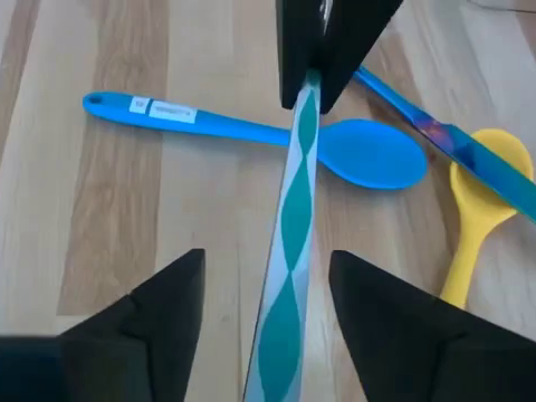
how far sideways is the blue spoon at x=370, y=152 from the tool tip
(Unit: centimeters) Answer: Right by 6.7 centimeters
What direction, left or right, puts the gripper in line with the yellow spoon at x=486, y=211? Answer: Right
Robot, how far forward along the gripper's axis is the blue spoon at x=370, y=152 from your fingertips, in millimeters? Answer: 110 millimeters
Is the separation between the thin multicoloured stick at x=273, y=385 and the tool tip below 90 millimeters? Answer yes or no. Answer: Yes
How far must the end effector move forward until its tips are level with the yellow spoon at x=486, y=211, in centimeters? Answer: 8.9 centimeters
